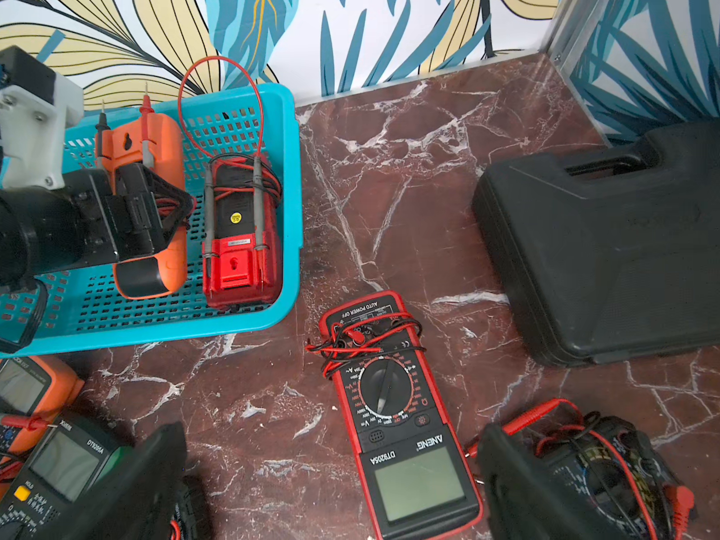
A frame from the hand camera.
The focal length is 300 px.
Input: Which way should the red multimeter at column 240, row 262 slide to reach the nearer side edge of the photo, left or right?
Output: left
Input: Rotate the picture 90 degrees anticlockwise: which edge, top or bottom, is the orange multimeter at column 8, row 401 now closer to?
Output: bottom
Input: Which side edge of the image does the orange multimeter at column 8, row 401 manage to be nearer to than the red multimeter at column 240, row 262, left or right?
Output: left
Input: Want the black hard case at column 631, row 244 farther from the image centre? Push it from which side, right or left?
Output: left
Input: If the photo is revealed on screen with a downward wipe, which of the orange multimeter at column 8, row 401 or the red multimeter at column 240, row 262 shows up first?
Output: the red multimeter
